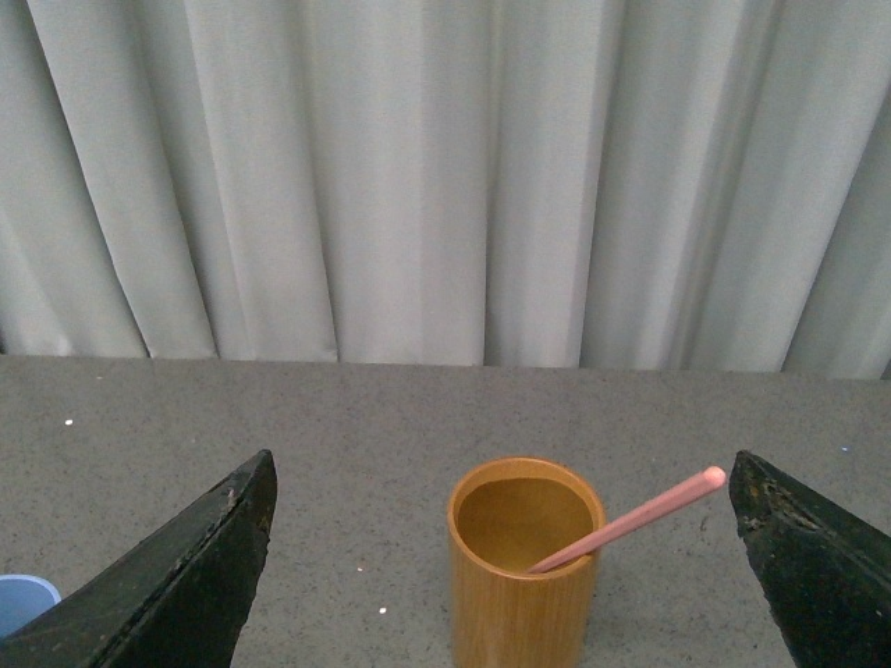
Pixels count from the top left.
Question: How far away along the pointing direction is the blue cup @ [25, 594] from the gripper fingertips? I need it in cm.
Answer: 9.8 cm.

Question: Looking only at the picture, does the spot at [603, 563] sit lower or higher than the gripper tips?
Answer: Lower.

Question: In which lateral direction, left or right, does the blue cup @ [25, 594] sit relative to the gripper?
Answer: Left.

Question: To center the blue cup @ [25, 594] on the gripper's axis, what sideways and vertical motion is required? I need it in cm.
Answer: Left 21.9 cm, down 17.9 cm.

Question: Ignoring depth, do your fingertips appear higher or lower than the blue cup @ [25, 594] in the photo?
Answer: Higher.

